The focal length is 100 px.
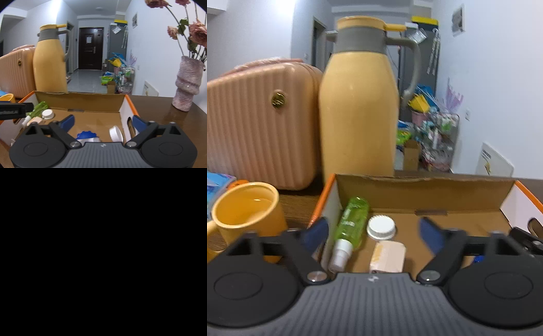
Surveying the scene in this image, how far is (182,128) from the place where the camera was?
23.1 centimetres

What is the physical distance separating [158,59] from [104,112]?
3.223ft

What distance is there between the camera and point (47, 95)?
29.2cm

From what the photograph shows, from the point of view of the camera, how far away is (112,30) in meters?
2.35

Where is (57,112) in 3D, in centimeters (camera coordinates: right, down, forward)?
(-16.0, 6.6, 29.6)

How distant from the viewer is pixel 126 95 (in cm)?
28.2

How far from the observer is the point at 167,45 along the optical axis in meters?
0.72

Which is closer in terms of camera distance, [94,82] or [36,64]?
[36,64]

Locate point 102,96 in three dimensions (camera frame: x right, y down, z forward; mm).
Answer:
(-4, 11, 297)

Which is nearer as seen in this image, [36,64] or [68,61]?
[36,64]

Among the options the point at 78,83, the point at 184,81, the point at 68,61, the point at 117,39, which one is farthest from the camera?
the point at 68,61

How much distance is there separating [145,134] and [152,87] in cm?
114.8

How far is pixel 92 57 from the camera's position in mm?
4242

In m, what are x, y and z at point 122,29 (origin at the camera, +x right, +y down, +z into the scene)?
(0.551, -1.850, 2.322)

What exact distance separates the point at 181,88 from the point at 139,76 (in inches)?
51.32

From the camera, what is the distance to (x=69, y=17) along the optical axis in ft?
8.40

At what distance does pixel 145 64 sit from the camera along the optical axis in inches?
51.56

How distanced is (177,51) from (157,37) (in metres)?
0.45

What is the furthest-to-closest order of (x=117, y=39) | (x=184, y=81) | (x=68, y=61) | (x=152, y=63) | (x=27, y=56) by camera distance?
(x=68, y=61), (x=117, y=39), (x=152, y=63), (x=184, y=81), (x=27, y=56)

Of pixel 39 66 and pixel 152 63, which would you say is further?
pixel 152 63

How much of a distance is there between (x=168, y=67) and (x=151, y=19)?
789mm

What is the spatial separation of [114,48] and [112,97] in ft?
8.70

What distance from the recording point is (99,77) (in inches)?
139.10
